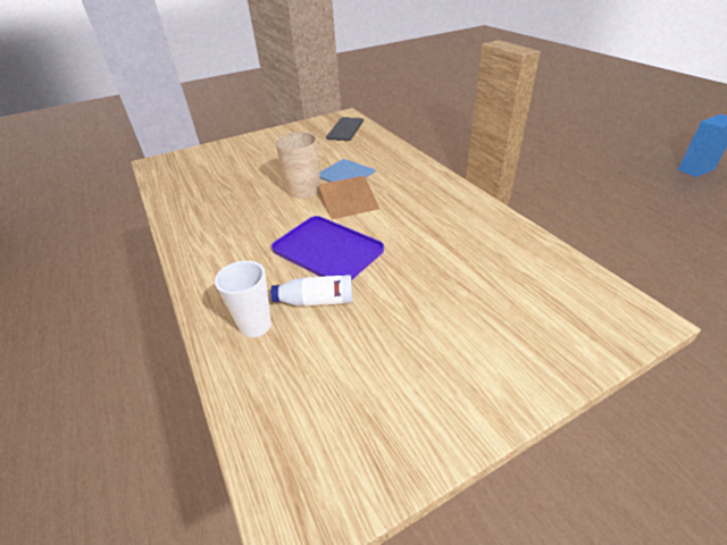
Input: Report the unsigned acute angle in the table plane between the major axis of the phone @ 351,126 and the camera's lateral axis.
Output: ~75°
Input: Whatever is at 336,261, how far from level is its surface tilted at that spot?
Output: ~0°
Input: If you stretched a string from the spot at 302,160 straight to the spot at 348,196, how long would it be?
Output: ~126 millimeters
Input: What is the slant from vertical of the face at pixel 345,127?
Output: ~90°
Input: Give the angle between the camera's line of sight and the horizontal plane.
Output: ~41°
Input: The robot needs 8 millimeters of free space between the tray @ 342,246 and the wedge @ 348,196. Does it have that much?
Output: Yes
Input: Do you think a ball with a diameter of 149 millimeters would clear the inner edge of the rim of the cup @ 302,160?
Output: No
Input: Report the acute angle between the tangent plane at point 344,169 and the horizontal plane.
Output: ~0°
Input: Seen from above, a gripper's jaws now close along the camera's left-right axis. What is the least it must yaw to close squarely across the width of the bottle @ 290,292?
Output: ~90°
